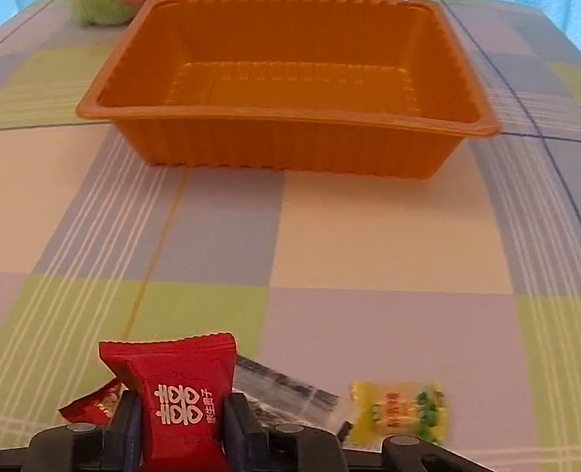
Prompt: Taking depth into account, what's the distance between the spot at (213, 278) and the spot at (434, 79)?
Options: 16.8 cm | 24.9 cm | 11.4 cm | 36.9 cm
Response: 24.9 cm

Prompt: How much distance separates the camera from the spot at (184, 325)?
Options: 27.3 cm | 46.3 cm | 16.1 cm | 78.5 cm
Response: 27.3 cm

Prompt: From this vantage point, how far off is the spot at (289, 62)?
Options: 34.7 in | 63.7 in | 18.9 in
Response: 18.9 in

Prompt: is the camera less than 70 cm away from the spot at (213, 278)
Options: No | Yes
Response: Yes

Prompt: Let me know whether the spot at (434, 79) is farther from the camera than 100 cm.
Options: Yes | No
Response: No

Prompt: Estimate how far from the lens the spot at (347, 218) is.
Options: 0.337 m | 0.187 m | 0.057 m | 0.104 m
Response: 0.337 m

